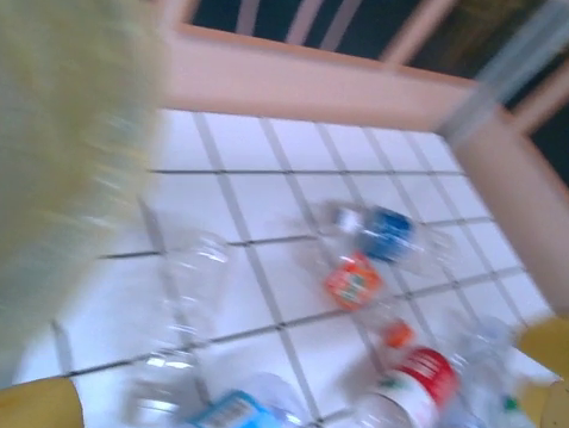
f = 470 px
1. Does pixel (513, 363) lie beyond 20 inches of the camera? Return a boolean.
True
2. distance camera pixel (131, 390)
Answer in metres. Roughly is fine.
Approx. 0.38 metres
